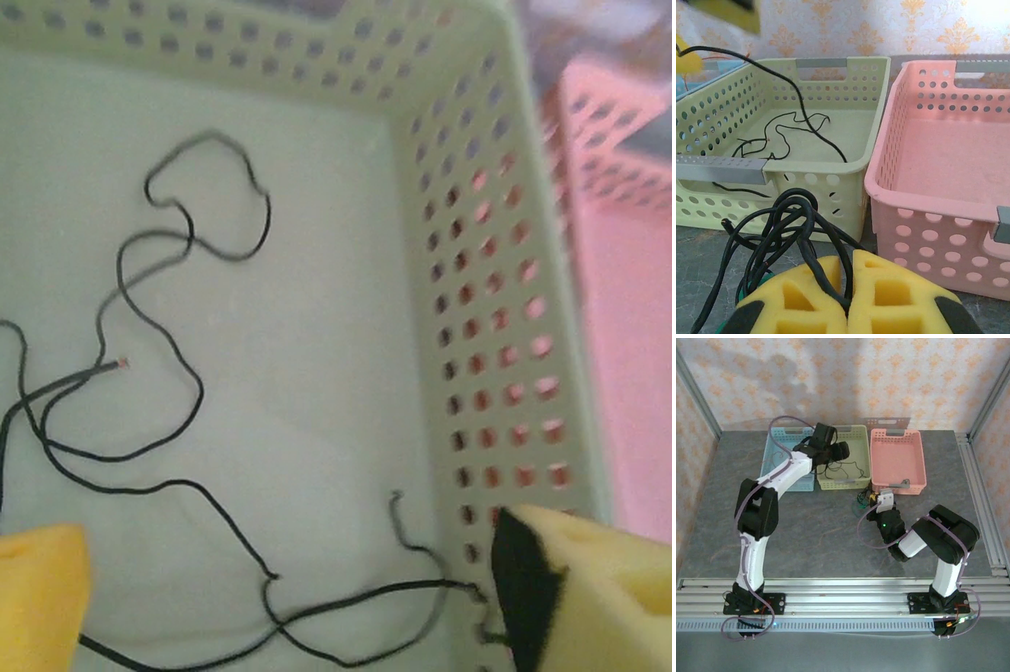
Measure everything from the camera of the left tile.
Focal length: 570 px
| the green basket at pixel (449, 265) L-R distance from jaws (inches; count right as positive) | 2.8 |
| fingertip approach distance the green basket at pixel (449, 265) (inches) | 6.7 |
